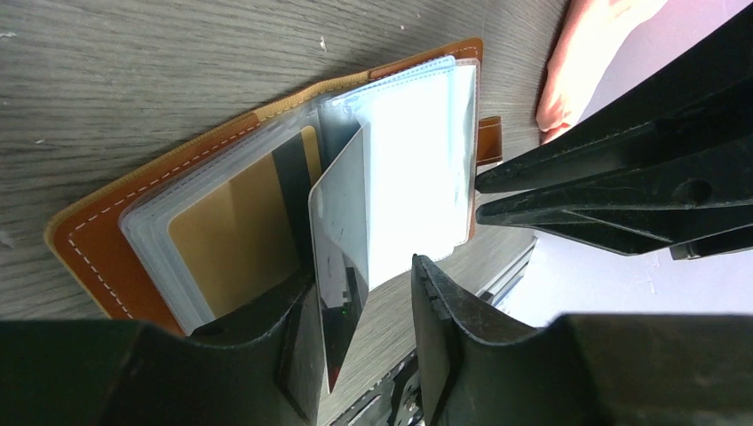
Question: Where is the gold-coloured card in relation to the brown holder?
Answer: The gold-coloured card is in a clear plastic sleeve inside the open brown holder.

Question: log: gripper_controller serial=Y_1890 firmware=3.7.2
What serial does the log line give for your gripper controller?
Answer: The log line gives the serial as Y_1890.

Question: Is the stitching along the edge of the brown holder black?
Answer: No, the stitching is white.

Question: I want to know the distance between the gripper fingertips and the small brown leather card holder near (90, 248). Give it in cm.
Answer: The straight-line distance between the gripper tips and the small brown leather card holder near (90, 248) is 9.0 centimetres.

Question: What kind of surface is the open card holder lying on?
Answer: A grey wood-grain surface.

